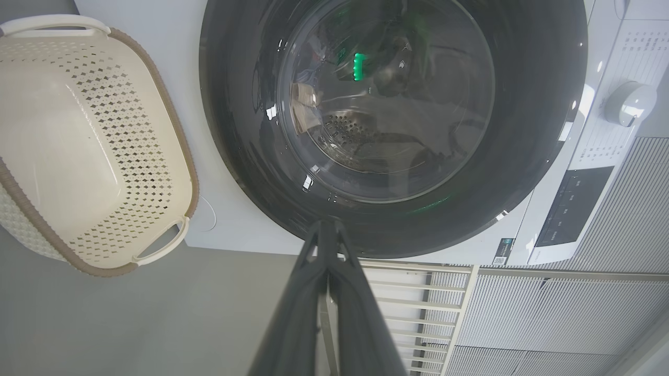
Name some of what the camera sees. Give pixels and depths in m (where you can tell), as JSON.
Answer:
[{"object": "pale railing", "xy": [418, 308]}, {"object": "door", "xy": [522, 156], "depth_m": 0.318}]

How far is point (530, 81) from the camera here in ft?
0.93

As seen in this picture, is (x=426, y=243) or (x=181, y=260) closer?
(x=426, y=243)

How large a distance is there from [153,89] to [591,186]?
661mm

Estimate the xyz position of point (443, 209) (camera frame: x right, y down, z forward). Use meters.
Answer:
(0.162, 0.042, 0.379)

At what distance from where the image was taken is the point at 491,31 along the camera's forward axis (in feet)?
0.94

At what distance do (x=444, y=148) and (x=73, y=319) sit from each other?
60.5 centimetres

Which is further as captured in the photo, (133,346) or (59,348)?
(133,346)

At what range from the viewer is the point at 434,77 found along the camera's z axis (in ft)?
1.12

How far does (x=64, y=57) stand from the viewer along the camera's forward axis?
0.30 m

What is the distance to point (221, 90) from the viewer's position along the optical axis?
33.6cm

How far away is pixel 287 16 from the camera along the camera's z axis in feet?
1.00

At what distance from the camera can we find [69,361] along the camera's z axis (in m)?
0.34

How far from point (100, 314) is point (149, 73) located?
39.2cm

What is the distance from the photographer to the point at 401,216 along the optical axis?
0.40m

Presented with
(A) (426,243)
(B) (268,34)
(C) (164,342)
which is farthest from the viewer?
(C) (164,342)

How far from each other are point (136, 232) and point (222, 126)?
8.98 inches

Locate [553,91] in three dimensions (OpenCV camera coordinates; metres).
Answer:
(0.246, -0.102, 0.277)
